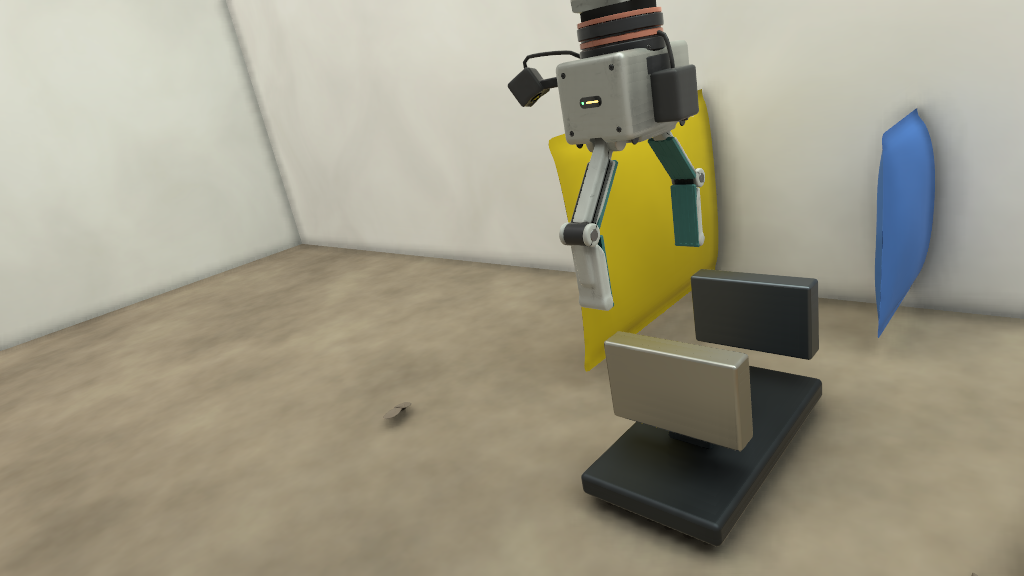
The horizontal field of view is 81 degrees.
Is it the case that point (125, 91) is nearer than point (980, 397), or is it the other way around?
point (980, 397)

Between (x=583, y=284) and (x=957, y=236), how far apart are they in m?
0.67

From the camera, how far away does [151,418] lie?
1.02 m

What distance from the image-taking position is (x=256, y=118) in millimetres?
1991

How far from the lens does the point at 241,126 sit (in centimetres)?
195.9

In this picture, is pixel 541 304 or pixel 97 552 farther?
pixel 541 304

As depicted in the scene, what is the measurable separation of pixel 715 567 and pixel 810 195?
24.83 inches

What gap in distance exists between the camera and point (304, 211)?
2.05m

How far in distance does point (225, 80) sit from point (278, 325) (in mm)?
1006

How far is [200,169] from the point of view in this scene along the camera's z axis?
6.174 feet

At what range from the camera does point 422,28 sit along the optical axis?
135.8 centimetres

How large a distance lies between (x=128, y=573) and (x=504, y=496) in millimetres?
420

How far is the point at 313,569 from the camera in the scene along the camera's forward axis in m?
0.61

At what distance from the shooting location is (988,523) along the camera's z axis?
0.51m

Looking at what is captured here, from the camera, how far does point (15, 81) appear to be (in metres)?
1.54

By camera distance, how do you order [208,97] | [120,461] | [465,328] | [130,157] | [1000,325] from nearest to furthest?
1. [1000,325]
2. [120,461]
3. [465,328]
4. [130,157]
5. [208,97]

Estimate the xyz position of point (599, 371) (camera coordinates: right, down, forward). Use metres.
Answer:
(0.129, 0.123, 0.886)

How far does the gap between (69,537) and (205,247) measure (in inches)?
52.20

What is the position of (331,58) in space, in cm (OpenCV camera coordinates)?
(-48.9, -62.2, 162.8)

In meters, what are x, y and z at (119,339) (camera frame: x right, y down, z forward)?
(-0.964, 0.127, 1.476)

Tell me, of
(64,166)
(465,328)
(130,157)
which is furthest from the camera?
(130,157)

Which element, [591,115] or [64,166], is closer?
[591,115]

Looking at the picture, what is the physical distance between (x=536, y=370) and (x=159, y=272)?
4.728 feet
